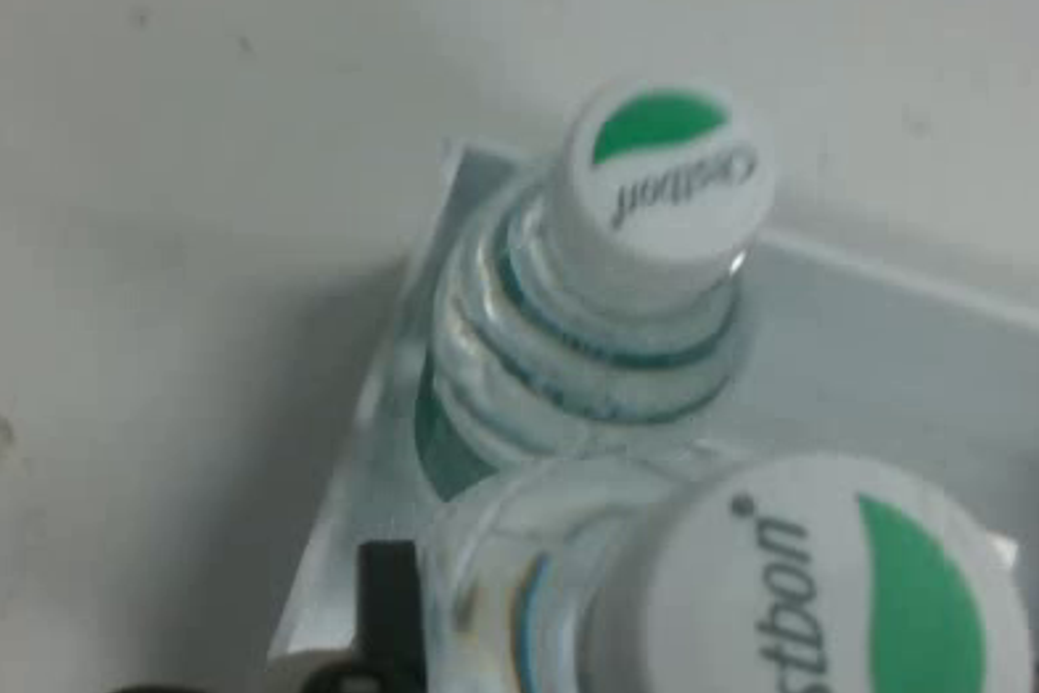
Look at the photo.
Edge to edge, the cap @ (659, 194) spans three centimetres.
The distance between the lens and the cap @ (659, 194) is twenty-four centimetres.
